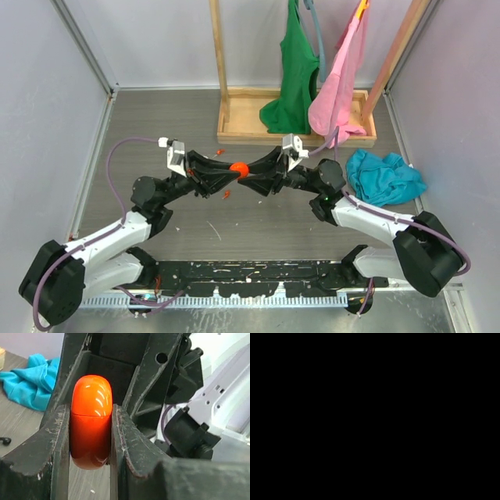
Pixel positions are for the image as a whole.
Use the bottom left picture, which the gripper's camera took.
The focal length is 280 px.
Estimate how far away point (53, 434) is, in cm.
10.1
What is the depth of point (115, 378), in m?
0.225
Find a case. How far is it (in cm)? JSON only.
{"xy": [90, 422], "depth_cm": 12.8}
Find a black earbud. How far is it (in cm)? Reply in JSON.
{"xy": [4, 441], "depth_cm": 50.2}
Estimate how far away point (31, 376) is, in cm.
63.7
